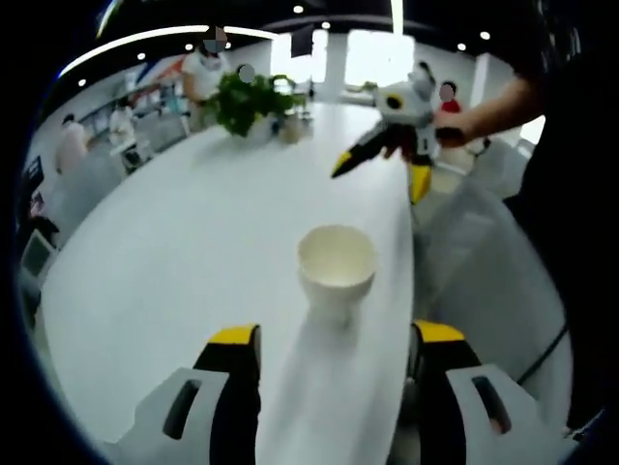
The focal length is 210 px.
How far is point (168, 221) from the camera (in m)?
0.371
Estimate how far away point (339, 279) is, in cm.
17.7
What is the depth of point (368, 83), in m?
3.138
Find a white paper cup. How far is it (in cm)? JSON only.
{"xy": [338, 261], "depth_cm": 18.9}
